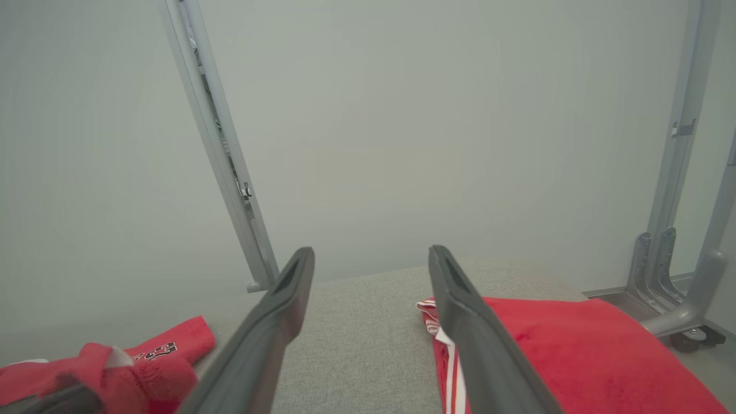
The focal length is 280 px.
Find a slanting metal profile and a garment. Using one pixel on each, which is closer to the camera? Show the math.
Slanting metal profile: at (187, 39), depth: about 57.5 cm
Garment: at (609, 371), depth: about 19.8 cm
Comparison: 19.8 < 57.5
Closer: garment
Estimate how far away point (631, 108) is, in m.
0.593
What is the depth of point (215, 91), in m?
0.609
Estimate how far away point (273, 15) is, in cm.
56.6
